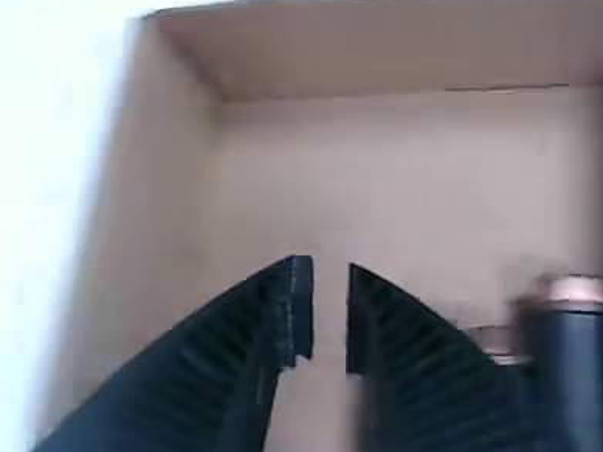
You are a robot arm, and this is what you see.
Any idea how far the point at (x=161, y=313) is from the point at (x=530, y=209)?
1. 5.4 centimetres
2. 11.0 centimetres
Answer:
2. 11.0 centimetres
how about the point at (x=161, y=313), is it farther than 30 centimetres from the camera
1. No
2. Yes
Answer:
1. No
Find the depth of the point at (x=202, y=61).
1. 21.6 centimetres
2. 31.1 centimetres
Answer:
1. 21.6 centimetres
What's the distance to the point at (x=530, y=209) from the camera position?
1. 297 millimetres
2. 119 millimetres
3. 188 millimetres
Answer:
3. 188 millimetres
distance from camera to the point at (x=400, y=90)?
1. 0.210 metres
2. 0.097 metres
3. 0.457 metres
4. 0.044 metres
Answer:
1. 0.210 metres
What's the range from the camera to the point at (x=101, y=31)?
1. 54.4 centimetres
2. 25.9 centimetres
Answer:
2. 25.9 centimetres
